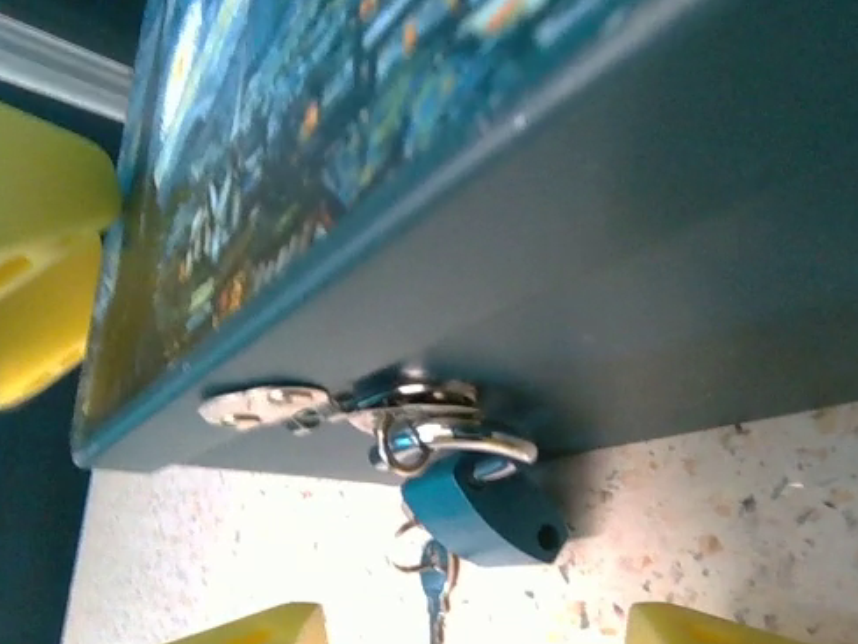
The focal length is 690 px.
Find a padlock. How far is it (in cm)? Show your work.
Pixel: (483, 515)
Edges: (449, 551), (528, 472)
Span in pixels = √((528 - 449)² + (551 - 472)²) = 112 px
Physical span ≈ 2.0 cm
Depth = focal length × physical span / span in pixels = 690 × 2.0 / 112 = 12.3 cm
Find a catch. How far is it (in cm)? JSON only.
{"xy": [283, 406], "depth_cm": 7.7}
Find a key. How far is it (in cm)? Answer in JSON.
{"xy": [436, 622], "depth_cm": 15.4}
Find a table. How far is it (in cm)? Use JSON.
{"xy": [816, 499], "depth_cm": 9.1}
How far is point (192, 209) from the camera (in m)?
0.088
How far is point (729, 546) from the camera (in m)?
0.100
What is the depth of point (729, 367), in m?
0.078
